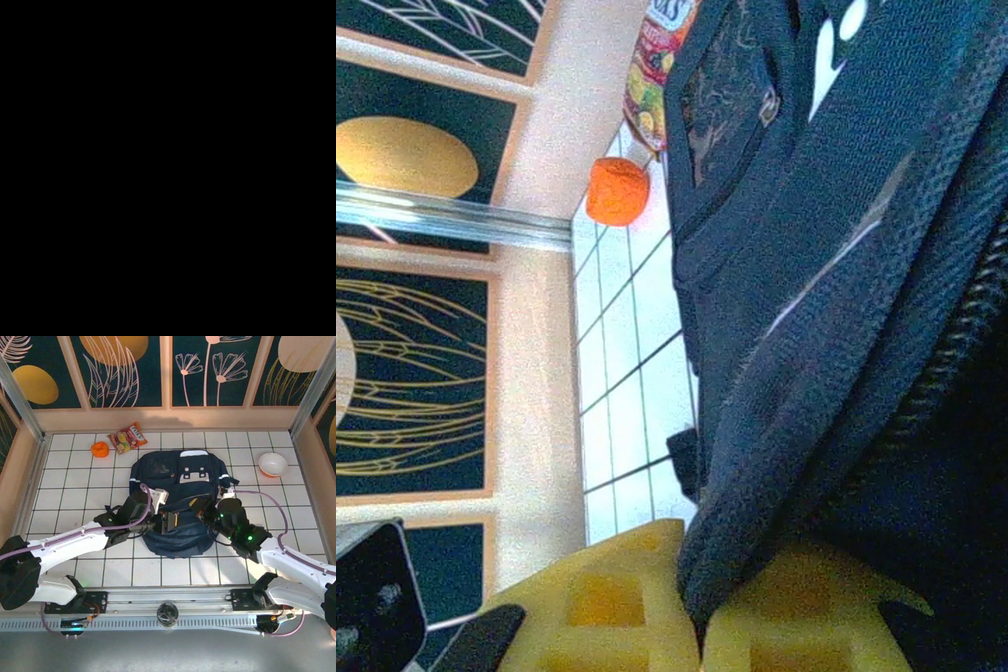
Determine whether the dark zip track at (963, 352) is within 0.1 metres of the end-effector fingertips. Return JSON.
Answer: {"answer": true}
